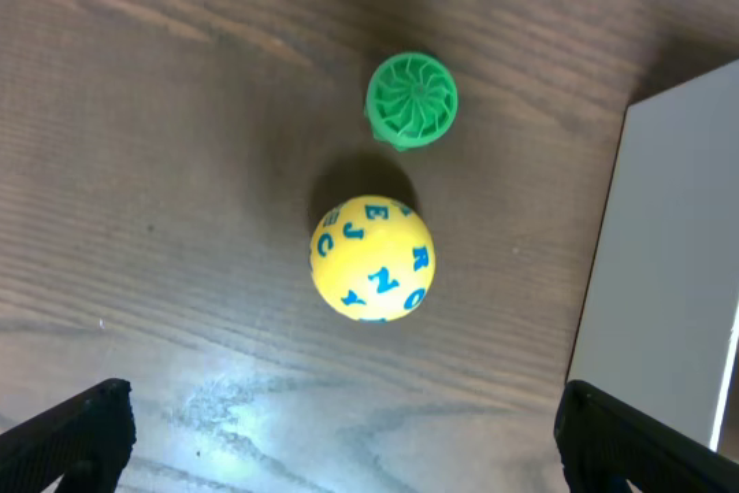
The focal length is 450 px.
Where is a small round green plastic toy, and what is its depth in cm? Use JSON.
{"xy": [412, 88], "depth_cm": 24.7}
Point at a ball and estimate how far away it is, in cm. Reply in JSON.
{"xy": [372, 254], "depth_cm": 20.6}
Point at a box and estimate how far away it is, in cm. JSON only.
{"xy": [683, 252], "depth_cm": 21.1}
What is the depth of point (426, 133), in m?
0.249
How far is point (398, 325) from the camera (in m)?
0.271
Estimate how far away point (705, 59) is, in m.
0.289
